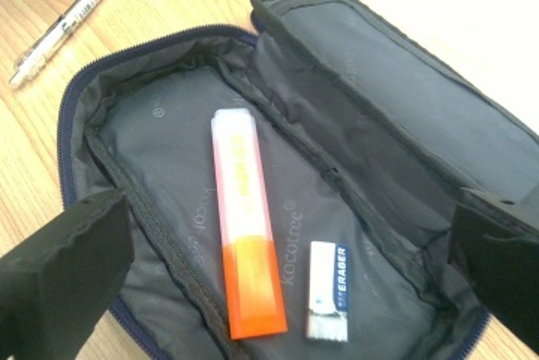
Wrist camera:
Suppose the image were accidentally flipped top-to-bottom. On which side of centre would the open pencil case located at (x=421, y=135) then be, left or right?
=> Right.
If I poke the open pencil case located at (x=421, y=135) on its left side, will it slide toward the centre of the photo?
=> No.
